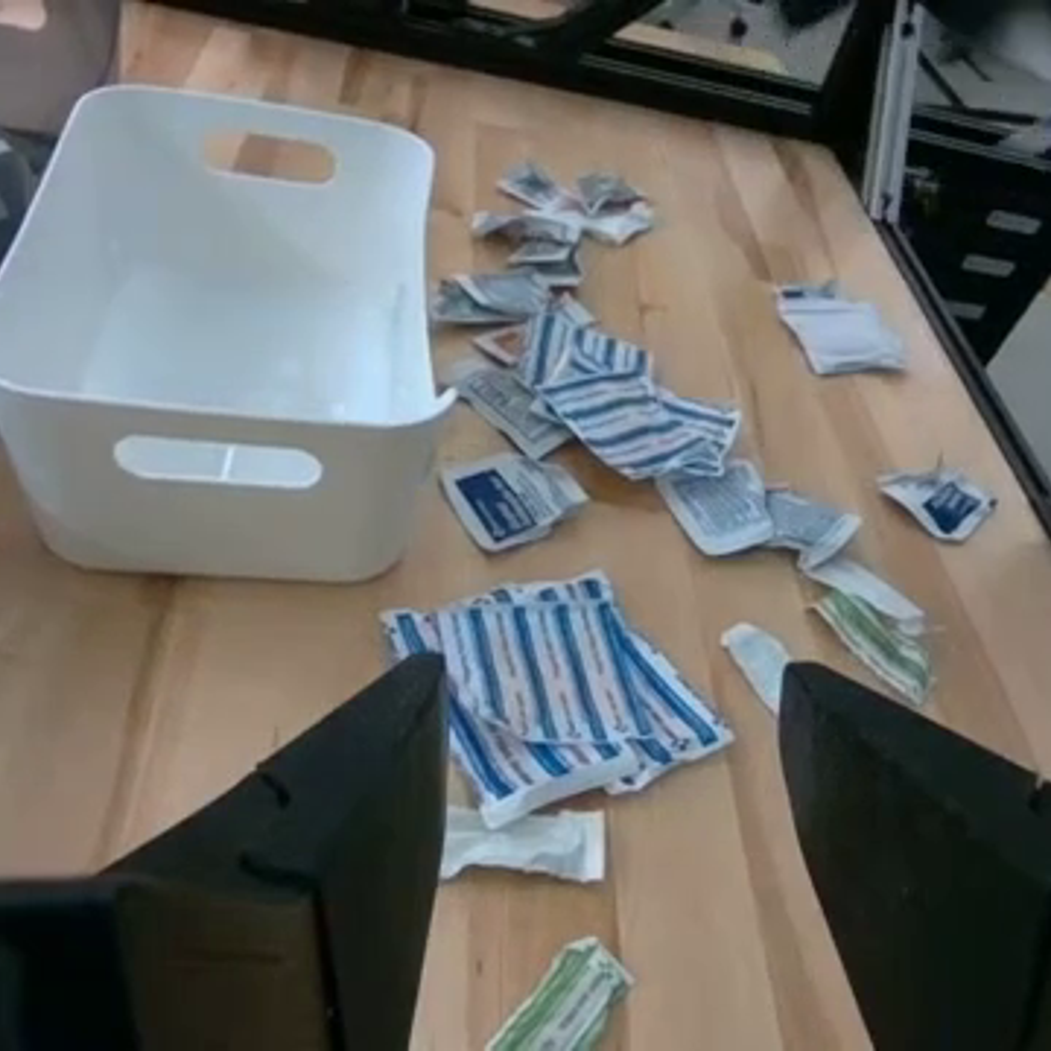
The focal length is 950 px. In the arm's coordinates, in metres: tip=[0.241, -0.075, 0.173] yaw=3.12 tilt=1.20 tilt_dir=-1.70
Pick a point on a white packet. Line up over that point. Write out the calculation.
White packet: pixel (515, 494)
Spot straight below the gripper: below the picture
Gap right in the picture ≈ 0.020 m
Gap up in the picture ≈ 0.221 m
Picture right, in the arm's axes = (cos(yaw), sin(yaw)) = (cos(3.12), sin(3.12)) = (-1.000, 0.022)
Picture up, in the arm's axes = (-sin(yaw), cos(yaw)) = (-0.022, -1.000)
Move = gap right · picture right + gap up · picture up = 0.020 · (-1.000, 0.022) + 0.221 · (-0.022, -1.000) = (-0.025, -0.221) m
Target = tip + move = (0.241, -0.075) + (-0.025, -0.221) = (0.216, -0.296) m
Length of the move = √((-0.025)² + (-0.221)²) = 0.222 m
Lined up before moving (within 0.02 m)? 0.222 ≥ 0.02, so no
